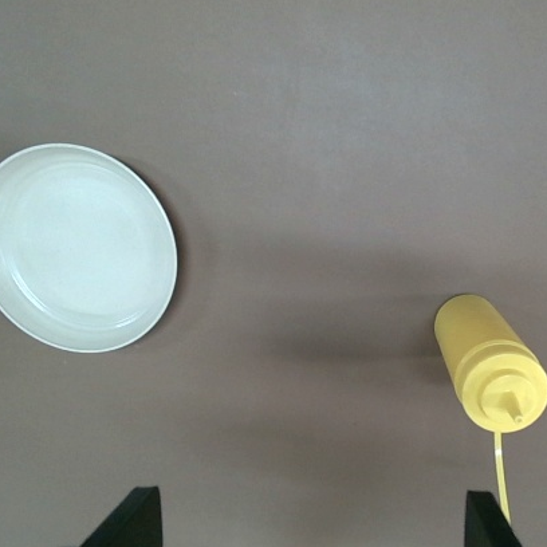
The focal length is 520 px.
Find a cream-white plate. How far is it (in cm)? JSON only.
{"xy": [73, 244], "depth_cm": 50.5}
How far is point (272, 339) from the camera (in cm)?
52.9
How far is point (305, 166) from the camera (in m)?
0.483
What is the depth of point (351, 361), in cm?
53.2
